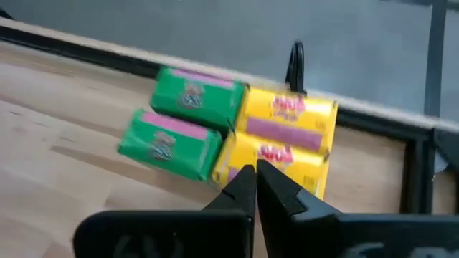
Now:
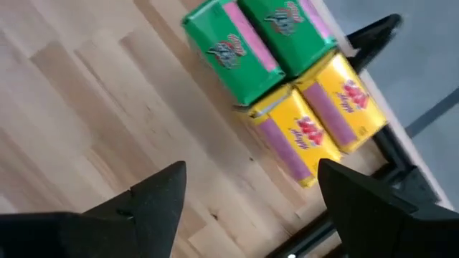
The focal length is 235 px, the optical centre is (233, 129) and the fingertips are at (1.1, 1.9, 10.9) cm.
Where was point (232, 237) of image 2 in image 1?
out of view
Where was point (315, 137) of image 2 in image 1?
[285, 157]
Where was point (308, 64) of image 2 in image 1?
[234, 111]
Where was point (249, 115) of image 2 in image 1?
[215, 178]
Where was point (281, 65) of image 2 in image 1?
[213, 128]
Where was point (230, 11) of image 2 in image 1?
[148, 119]
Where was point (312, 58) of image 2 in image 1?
[232, 105]
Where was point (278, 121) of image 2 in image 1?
[240, 167]
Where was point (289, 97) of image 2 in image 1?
[236, 141]
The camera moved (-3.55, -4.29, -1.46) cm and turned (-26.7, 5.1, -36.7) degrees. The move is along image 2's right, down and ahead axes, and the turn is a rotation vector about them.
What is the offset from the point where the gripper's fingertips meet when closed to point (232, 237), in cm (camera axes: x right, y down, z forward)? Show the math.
Same point in image 1: out of view, so can't triangulate
Depth ≈ 31.2 cm
Right of the camera ≈ -0.1 cm
Down from the camera ≈ 14.5 cm
From the fingertips = (right, down, depth) - fingertips = (-0.1, 14.5, 31.2) - (1.1, 1.9, 10.9) = (-1.2, 12.6, 20.3) cm
Is that point where the fingertips would close? no
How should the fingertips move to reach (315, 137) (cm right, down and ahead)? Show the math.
Same point in image 1: (285, 157)
Lens distortion: small
Without the rotation = (285, 157) rotated by (26.7, -5.1, 36.7) degrees = (273, 72)
Shift in y = 72 - 137 = -65 px
Pixels from centre = 72 - 129 = -57 px
Depth = (focal length * move down - pixels from centre * move ahead) / shift = (235 * (-4.29) - (-57) * (-1.46)) / (-65) = (-1008.15 - 83.22) / (-65) = -1091.37 / (-65) = 16.8 cm
Right of the camera = (x - centre x) * depth / focal length = (315 - 233) * 16.8 / 235 = 5.9 cm
Down from the camera = (y - centre y) * depth / focal length = (137 - 129) * 16.8 / 235 = 0.6 cm
From the fingertips = (right, down, depth) - fingertips = (5.9, 0.6, 16.8) - (1.1, 1.9, 10.9) = (4.8, -1.3, 5.9) cm
Is that point where the fingertips would close? no
